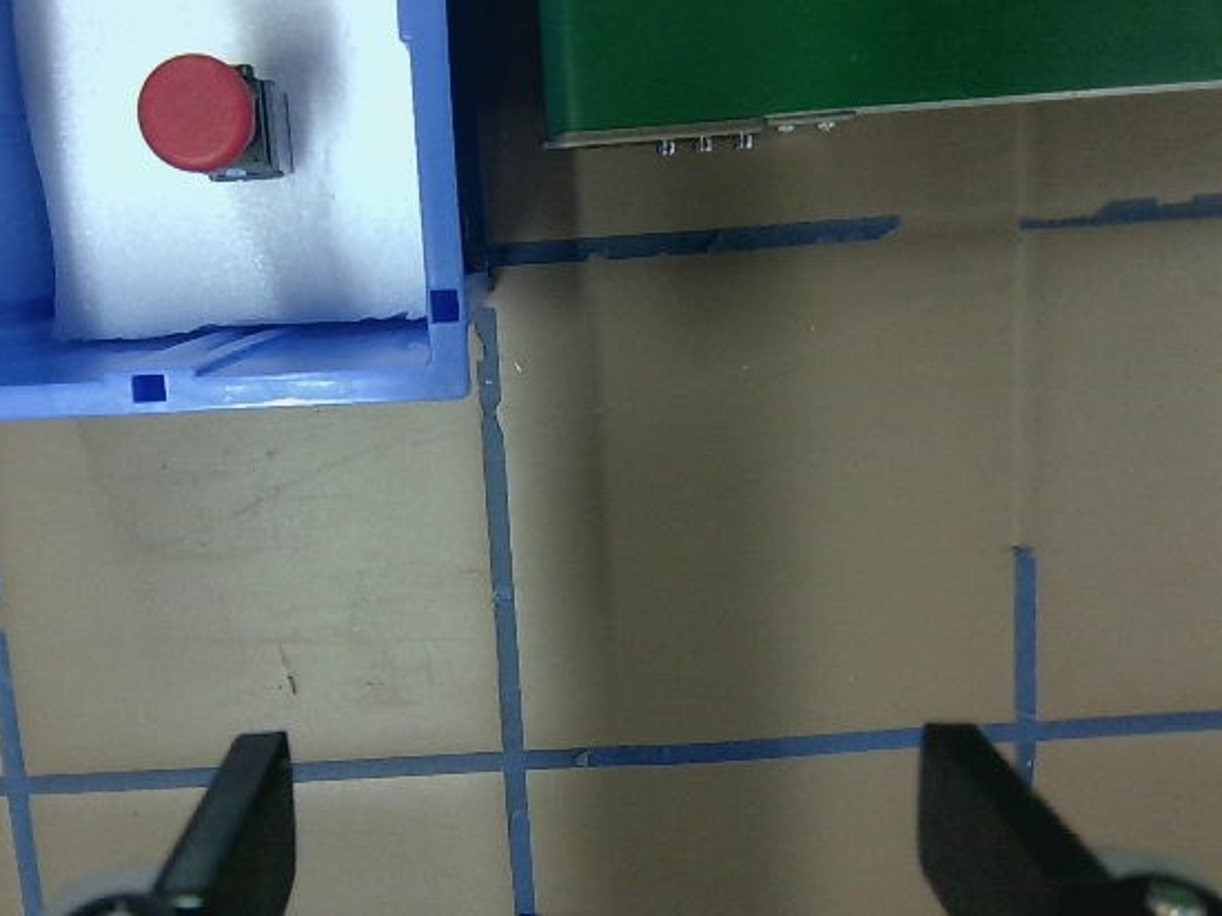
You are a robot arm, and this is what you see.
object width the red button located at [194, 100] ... 3.9 cm
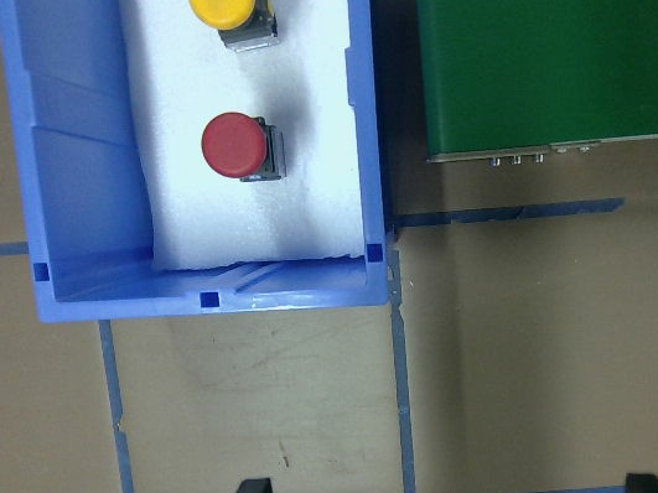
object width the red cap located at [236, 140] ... 3.9 cm
